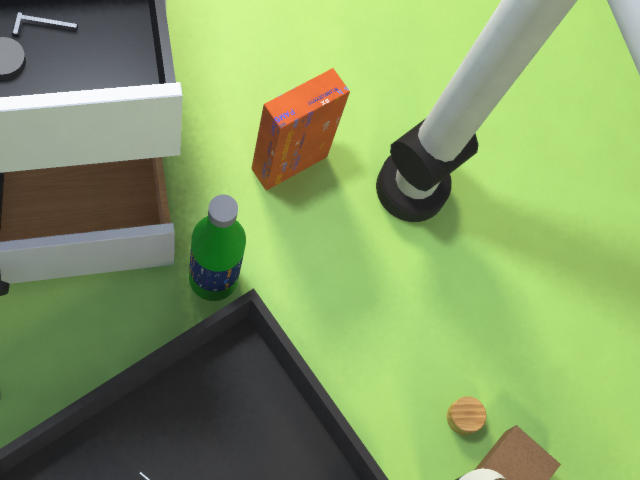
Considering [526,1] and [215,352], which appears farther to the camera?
[215,352]

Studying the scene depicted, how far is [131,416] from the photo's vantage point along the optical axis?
1.206 m

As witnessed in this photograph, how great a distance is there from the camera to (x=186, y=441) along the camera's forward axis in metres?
1.204

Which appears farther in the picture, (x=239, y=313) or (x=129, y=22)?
(x=239, y=313)

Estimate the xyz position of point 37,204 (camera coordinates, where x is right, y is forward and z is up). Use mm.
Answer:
(-343, 1271, 43)

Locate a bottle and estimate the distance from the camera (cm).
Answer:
(217, 250), 112.2 cm

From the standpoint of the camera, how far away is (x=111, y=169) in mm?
1300

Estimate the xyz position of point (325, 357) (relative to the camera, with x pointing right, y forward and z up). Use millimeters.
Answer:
(7, 1265, -142)

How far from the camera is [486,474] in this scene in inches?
43.21

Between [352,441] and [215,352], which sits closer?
[352,441]

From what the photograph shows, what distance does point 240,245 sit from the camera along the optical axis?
3.735 ft

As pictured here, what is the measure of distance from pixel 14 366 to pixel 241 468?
28.8 centimetres

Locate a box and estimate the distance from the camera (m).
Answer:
(298,128), 1.194 m

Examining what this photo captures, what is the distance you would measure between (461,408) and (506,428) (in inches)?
2.71

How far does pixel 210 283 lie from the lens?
1204 mm

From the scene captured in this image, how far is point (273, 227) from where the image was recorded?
1.313 m

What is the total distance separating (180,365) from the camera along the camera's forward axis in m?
1.234

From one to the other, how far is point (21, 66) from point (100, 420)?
1.496ft

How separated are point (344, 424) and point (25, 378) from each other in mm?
372
